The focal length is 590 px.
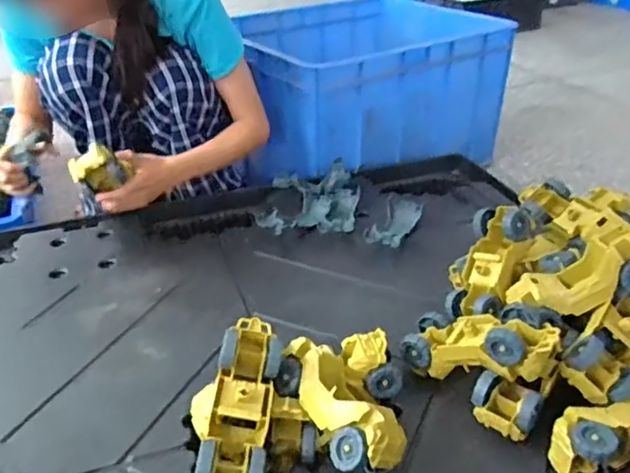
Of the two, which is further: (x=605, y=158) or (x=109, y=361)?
(x=605, y=158)

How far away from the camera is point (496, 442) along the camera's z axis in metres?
0.593

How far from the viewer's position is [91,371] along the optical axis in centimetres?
68.5

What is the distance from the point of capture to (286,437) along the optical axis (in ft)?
1.973

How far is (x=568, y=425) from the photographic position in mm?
551

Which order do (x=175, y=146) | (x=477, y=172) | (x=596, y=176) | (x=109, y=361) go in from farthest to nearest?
(x=596, y=176)
(x=477, y=172)
(x=175, y=146)
(x=109, y=361)

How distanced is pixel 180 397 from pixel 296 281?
0.256 m

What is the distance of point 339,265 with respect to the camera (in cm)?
87.1

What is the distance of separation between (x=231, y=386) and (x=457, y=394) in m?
0.245

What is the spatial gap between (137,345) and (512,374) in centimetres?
43.6

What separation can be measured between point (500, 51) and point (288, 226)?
0.610 m

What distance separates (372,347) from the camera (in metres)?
0.635

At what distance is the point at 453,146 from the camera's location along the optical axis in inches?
49.09

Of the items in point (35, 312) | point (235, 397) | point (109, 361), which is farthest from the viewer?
point (35, 312)

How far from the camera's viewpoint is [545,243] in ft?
2.579

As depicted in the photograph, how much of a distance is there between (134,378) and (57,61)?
0.514 meters

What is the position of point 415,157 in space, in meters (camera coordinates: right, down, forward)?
(0.208, -0.163, 1.206)

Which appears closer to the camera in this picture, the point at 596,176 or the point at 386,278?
the point at 386,278

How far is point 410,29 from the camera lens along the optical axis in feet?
4.306

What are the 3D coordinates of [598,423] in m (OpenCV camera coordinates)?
(0.261, 0.172, 0.545)

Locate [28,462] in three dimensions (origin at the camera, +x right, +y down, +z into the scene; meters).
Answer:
(-0.280, 0.221, 0.578)

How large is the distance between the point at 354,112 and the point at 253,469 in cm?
70.0

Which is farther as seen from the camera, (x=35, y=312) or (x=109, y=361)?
(x=35, y=312)
